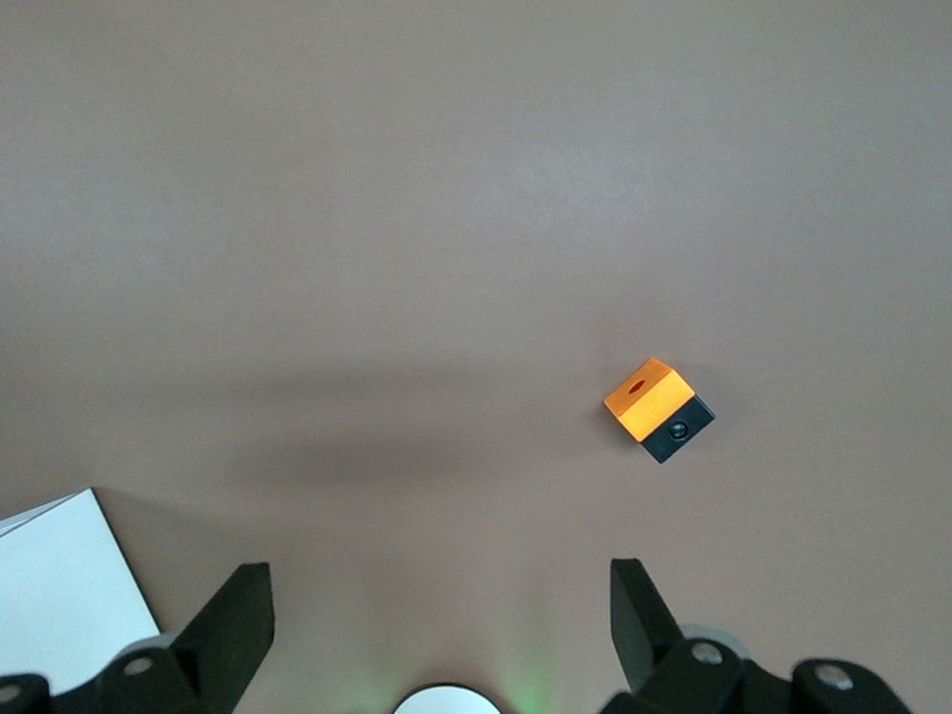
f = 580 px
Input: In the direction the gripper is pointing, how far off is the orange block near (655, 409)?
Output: 384 millimeters
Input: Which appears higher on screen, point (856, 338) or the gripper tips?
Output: Point (856, 338)
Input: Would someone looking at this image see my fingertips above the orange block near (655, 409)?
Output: No
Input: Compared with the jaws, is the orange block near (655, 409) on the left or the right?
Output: Right
